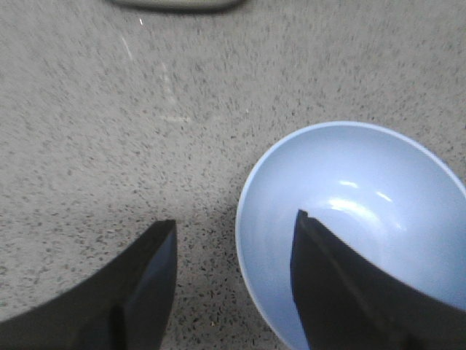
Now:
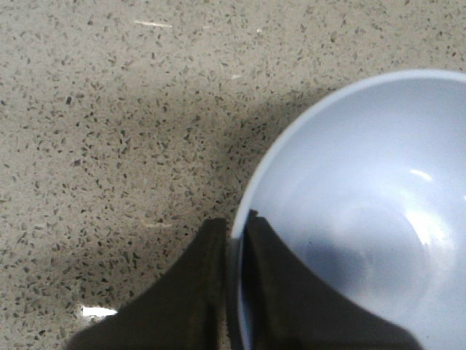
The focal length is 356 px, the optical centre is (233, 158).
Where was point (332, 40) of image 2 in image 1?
[292, 114]
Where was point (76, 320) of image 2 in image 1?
hidden
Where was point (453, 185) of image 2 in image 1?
[376, 195]
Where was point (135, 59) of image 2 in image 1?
[171, 130]
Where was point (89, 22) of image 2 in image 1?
[143, 111]
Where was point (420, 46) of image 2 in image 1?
[350, 114]
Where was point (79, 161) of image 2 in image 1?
[136, 191]
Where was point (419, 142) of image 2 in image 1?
[348, 168]
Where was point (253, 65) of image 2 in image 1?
[243, 131]
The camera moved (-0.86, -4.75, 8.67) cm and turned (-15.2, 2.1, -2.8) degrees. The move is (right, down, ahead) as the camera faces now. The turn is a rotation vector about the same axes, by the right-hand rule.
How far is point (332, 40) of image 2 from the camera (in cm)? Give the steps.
Match in image 1: (292, 114)
Lens distortion: small
With the camera's turn undone = (292, 114) rotated by (15.2, -2.1, 2.8) degrees = (287, 16)
Parallax in x = 287 - 332 = -45 px
Pixels from centre = 287 - 233 = 54 px
Depth = (focal length · move right - pixels from centre · move ahead) / parallax = (356 · (-0.86) - 54 · 8.67) / (-45) = (-306.16 - 468.18) / (-45) = -774.34 / (-45) = 17.2 cm
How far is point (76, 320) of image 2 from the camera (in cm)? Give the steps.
Match in image 1: hidden, so can't triangulate
Estimated depth ≈ 14.6 cm
